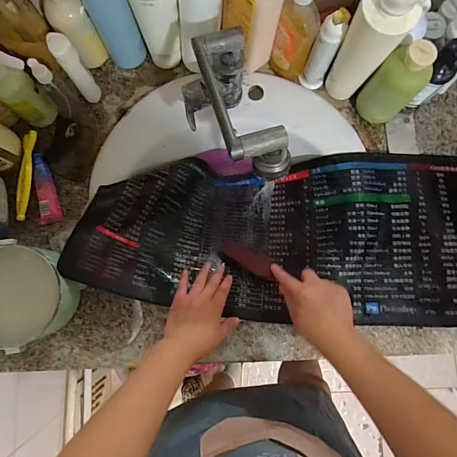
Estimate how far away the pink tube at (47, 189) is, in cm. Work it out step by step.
Opposite edges: (39, 153), (50, 224)
Actual span ≈ 12.2 cm
Span in pixels = √((50 - 39)² + (224 - 153)²) = 72 px
Focal length ≈ 350 px
Depth = focal length · actual span / span in pixels = 350 · 12.2 / 72 = 59.3 cm
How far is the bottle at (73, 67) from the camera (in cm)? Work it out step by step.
Opposite edges: (49, 32), (99, 100)
Actual span ≈ 13.4 cm
Span in pixels = √((99 - 49)² + (100 - 32)²) = 84 px
Depth = focal length · actual span / span in pixels = 350 · 13.4 / 84 = 55.8 cm
